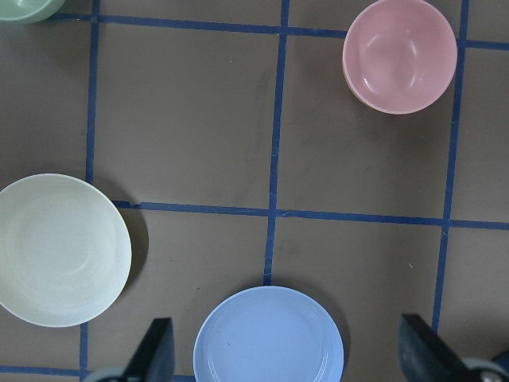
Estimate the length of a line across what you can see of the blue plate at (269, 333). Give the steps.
Real span ≈ 18.8 cm
Edge pixels: (198, 334), (339, 334)
Span in pixels = 339 − 198 = 141 px
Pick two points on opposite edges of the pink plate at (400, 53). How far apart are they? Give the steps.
Real span ≈ 13.4 cm
Edge pixels: (343, 57), (456, 57)
Span in pixels = 456 − 343 = 113 px
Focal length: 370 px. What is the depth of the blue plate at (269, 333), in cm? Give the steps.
Depth = focal length × real span / span in pixels = 370 × 18.8 / 141 = 49.3 cm
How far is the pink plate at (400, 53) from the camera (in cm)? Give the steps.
Depth = focal length × real span / span in pixels = 370 × 13.4 / 113 = 43.9 cm
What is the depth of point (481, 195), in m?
0.51
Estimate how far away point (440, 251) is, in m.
0.51
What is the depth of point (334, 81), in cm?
49.1
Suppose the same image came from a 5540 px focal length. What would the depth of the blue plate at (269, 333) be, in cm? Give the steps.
Depth = focal length × real span / span in pixels = 5540 × 18.8 / 141 = 738.7 cm
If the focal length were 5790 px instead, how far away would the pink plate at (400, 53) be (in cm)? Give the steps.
Depth = focal length × real span / span in pixels = 5790 × 13.4 / 113 = 686.6 cm
